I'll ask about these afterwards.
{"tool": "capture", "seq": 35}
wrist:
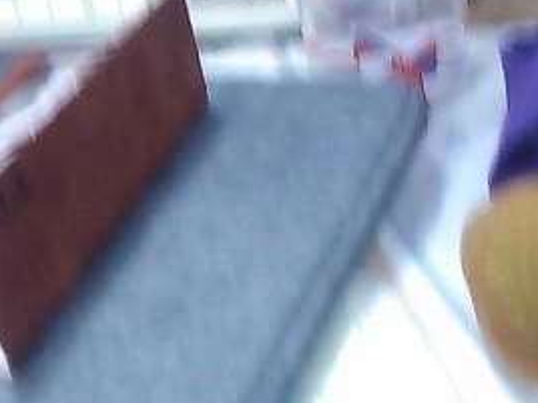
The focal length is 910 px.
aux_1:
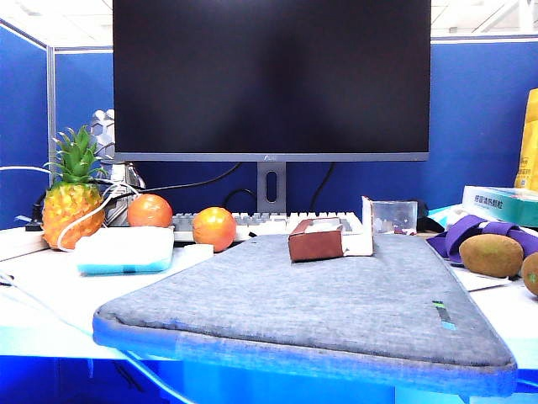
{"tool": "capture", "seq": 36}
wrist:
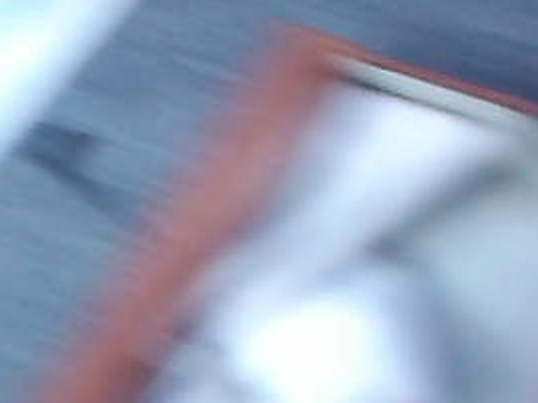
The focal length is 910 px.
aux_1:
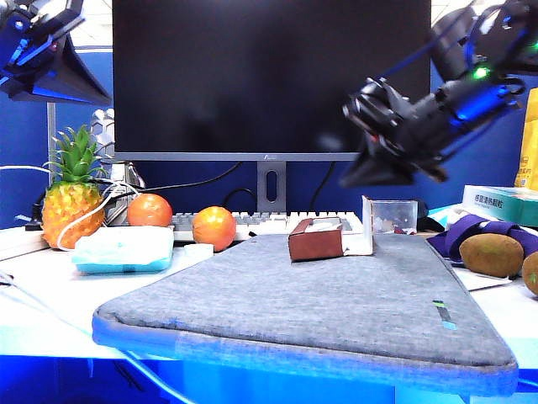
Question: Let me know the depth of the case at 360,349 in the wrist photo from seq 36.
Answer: Approximately 16.7cm.

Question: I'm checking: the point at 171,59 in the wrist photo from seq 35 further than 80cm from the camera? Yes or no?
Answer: No.

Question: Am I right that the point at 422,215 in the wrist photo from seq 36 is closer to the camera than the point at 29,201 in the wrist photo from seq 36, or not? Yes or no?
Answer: Yes.

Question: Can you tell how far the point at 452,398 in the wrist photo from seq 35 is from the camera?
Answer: The depth is 29.3cm.

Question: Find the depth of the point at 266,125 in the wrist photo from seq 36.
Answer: 18.6cm, roughly.

